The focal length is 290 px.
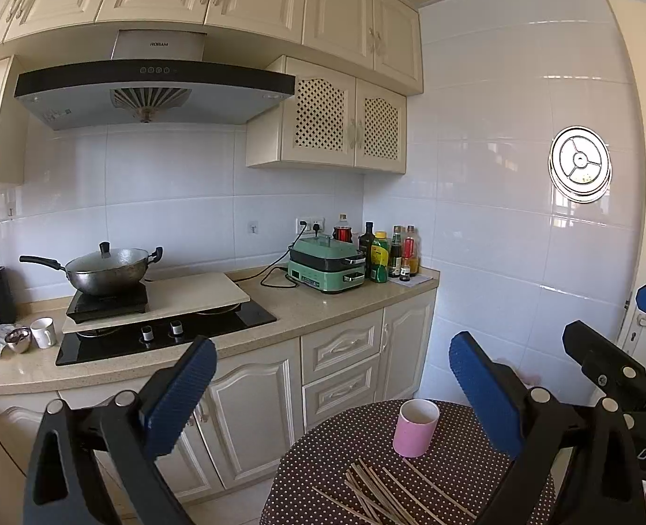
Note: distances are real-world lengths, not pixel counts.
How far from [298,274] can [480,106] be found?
113.8 centimetres

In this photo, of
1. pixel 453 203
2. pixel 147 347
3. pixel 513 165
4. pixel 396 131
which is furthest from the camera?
pixel 396 131

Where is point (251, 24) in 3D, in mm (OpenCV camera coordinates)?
(-247, -781, 695)

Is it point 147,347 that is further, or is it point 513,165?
point 513,165

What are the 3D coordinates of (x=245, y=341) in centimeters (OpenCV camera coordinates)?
(-22.6, 22.9, 79.9)

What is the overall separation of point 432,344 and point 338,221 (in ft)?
2.86

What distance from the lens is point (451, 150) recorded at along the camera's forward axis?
1.21m

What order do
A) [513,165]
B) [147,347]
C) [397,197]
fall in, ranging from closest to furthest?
[147,347] < [513,165] < [397,197]

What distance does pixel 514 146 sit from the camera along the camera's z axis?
95.8 cm

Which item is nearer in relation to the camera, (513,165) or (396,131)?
(513,165)

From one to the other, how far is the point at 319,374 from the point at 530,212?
3.495ft

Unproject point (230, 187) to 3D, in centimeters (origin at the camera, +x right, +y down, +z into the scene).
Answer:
(-42.0, -33.9, 123.8)

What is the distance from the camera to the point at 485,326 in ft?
3.88

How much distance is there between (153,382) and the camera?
0.08 meters

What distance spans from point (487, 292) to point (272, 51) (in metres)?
1.35

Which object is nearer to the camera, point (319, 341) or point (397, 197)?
point (319, 341)

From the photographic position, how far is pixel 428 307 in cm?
138.3

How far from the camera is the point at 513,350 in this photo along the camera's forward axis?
3.482 ft

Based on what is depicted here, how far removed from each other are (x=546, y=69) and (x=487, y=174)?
0.59m

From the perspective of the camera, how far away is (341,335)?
1040 mm

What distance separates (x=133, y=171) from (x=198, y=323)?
0.68 metres

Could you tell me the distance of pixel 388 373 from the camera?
51.19 inches

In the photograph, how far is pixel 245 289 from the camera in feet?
4.00
